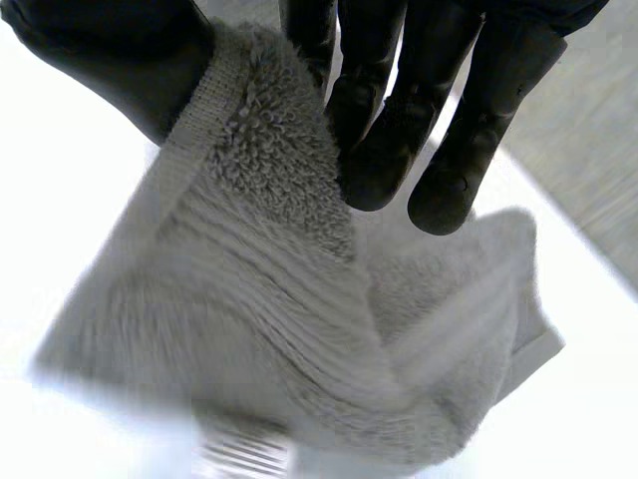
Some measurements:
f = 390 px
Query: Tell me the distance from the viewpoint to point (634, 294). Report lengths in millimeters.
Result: Roughly 505 millimeters.
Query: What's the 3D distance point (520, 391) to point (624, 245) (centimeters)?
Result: My estimate is 32.7 centimeters.
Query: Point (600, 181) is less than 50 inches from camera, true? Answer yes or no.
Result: yes
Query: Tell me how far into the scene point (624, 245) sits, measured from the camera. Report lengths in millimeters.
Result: 515 millimeters.
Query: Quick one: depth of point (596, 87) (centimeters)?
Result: Depth: 53.4 centimeters.
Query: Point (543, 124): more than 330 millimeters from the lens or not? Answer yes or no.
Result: yes
